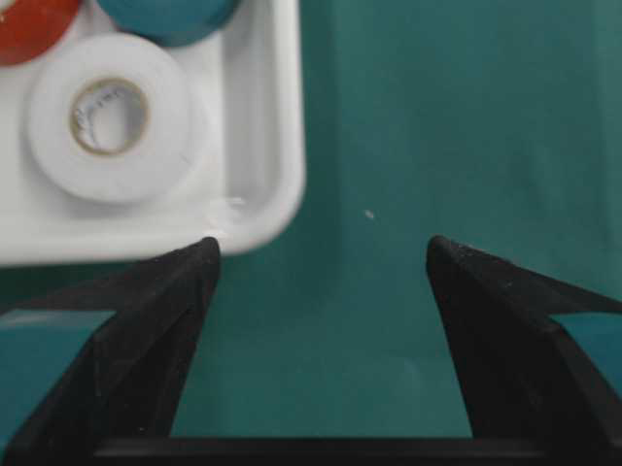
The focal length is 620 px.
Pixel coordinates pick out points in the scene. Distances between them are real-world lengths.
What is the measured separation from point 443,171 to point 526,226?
0.143 ft

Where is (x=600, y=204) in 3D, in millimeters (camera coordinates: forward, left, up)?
(270, -131, 11)

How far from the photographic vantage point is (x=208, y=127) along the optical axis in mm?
290

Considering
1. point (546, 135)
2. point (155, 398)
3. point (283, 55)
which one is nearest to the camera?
point (155, 398)

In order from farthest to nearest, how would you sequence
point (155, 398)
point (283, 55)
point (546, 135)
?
point (546, 135) > point (283, 55) > point (155, 398)

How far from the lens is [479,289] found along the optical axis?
0.402ft

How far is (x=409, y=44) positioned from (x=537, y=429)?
0.723ft

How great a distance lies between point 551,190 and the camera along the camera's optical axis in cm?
27.3

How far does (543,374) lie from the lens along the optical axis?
9.5cm

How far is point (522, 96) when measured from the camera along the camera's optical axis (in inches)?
10.93

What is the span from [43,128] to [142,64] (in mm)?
53

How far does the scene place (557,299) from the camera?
0.110 meters

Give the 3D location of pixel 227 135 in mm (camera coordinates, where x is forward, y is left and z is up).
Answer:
(289, 34, 44)

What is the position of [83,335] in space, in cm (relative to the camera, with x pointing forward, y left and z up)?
(9.6, 3.4, -1.7)

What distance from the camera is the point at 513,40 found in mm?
280

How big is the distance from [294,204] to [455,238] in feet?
0.257

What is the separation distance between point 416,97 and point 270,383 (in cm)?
14.6

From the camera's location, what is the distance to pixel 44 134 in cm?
27.8

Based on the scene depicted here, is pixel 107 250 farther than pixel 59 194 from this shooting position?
No

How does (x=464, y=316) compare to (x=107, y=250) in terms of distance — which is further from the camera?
(x=107, y=250)

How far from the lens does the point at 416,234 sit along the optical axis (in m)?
0.277

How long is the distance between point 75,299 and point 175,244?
13.5 centimetres

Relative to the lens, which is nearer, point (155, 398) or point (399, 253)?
point (155, 398)
